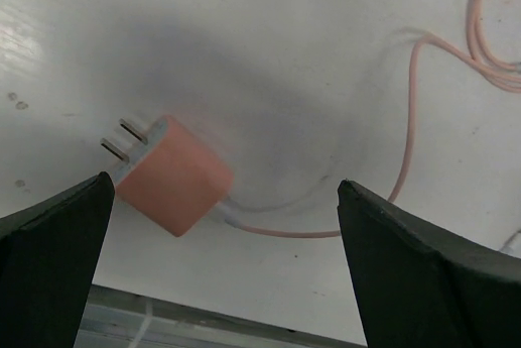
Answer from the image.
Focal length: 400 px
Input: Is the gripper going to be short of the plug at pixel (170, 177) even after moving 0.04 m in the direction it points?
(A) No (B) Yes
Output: A
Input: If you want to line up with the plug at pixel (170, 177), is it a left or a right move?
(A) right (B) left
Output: B
